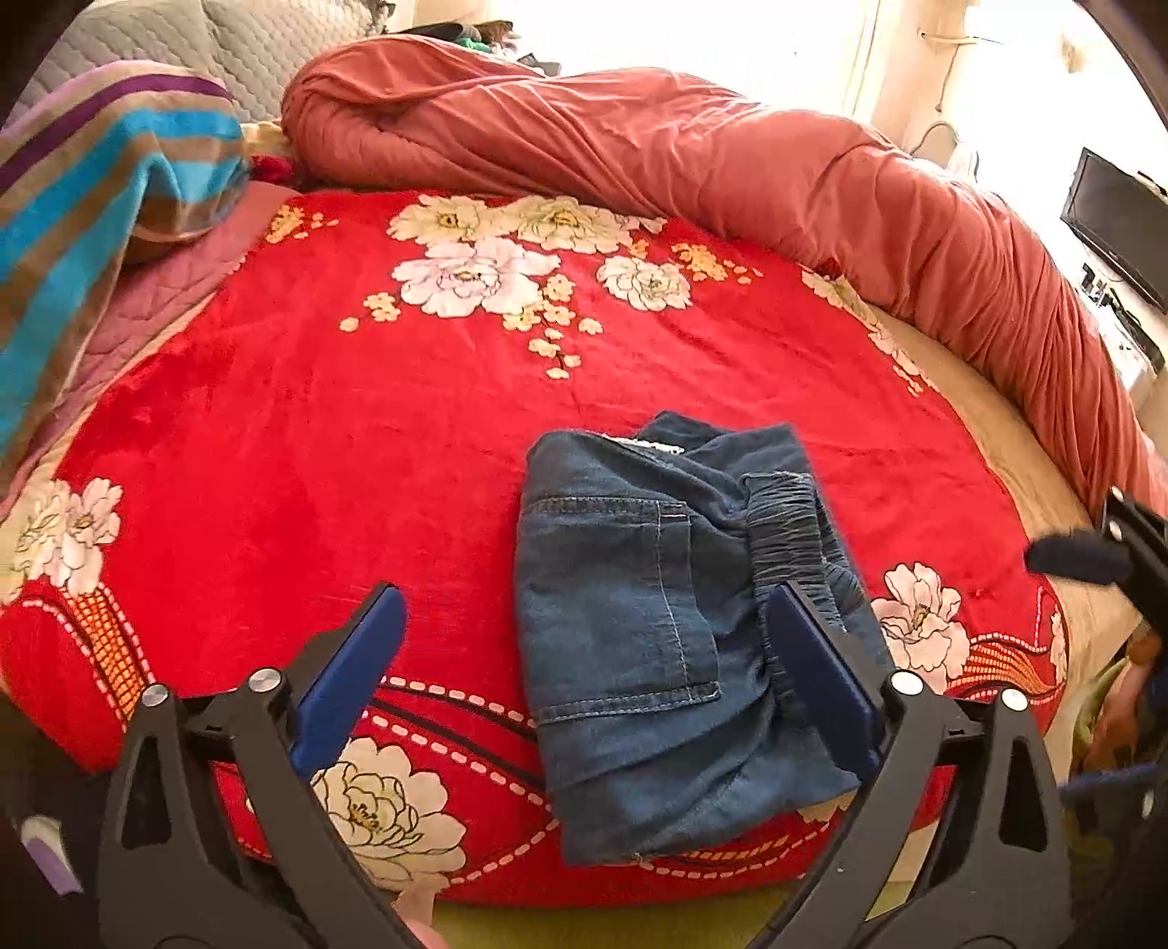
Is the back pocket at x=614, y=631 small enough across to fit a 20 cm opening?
yes
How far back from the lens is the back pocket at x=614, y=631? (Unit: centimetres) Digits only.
16.7
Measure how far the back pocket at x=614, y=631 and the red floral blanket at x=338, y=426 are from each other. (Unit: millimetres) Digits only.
212
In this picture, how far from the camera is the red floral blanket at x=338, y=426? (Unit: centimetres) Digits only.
25.8
